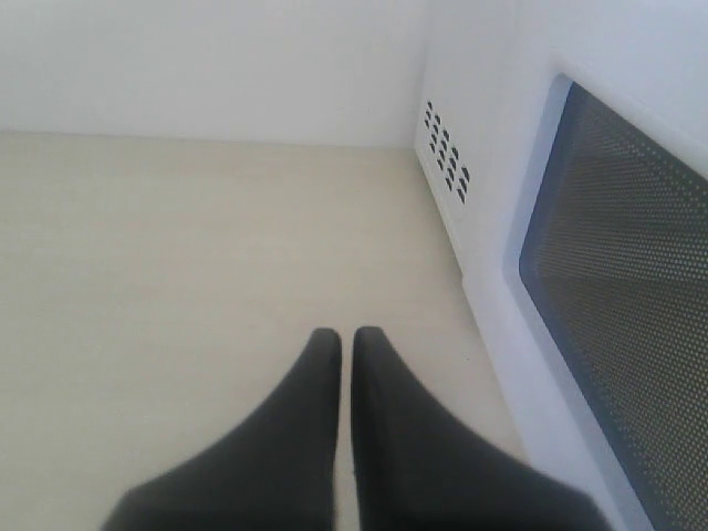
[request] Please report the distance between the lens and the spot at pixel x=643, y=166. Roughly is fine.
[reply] 233mm.
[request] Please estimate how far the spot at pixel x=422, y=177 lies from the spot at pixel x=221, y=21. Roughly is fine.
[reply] 284mm.
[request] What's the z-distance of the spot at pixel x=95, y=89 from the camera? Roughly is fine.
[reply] 648mm.
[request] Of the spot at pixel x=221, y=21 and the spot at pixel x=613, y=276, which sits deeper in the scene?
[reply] The spot at pixel x=221, y=21.
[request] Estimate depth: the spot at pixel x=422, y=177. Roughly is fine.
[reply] 644mm.
